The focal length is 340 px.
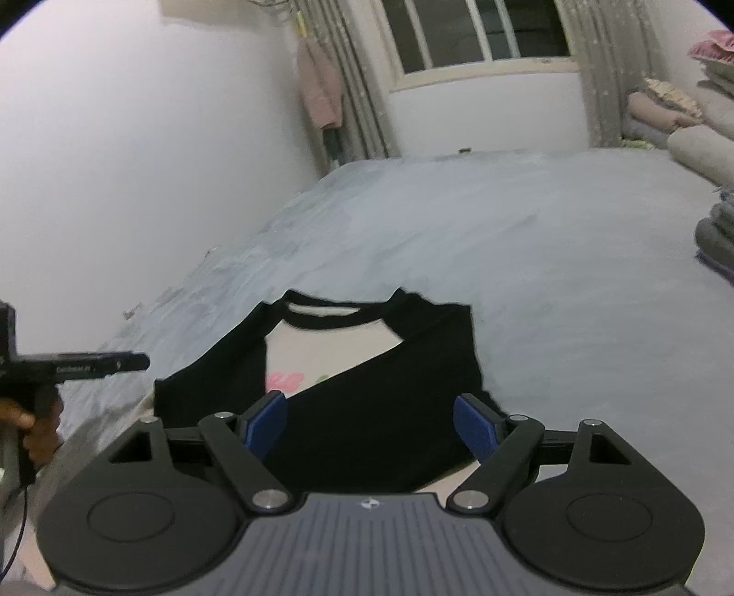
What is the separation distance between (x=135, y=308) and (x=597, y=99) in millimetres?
2810

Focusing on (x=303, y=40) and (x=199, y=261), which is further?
(x=303, y=40)

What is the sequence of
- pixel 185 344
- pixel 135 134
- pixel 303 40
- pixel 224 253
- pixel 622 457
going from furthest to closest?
pixel 303 40 → pixel 135 134 → pixel 224 253 → pixel 185 344 → pixel 622 457

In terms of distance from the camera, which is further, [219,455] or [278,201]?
[278,201]

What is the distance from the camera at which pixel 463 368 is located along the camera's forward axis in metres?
0.261

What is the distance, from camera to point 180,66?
1185 mm

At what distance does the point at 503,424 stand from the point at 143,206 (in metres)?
1.568

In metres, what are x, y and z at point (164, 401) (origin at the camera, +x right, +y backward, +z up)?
(-0.233, -0.328, -0.096)

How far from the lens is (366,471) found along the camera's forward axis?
0.209 m

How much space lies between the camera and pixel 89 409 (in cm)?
35.1

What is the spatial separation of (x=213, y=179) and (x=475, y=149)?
1.731 meters

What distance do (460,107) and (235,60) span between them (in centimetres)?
153.2

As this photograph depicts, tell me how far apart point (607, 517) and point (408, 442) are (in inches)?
7.33

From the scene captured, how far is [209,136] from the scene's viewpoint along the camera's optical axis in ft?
4.831

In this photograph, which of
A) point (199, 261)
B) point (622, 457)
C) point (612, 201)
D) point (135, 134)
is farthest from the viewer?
point (199, 261)

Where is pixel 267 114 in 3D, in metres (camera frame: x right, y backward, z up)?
(-0.666, -1.862, 1.311)

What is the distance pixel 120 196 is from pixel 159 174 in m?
0.235

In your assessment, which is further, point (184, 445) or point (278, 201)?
point (278, 201)

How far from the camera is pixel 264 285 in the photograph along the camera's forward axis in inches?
21.76

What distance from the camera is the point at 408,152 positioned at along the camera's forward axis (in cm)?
229.2

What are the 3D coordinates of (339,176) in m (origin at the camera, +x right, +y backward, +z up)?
(-0.124, -1.306, 0.572)

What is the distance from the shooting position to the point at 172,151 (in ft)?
4.177

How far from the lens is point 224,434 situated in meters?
0.082
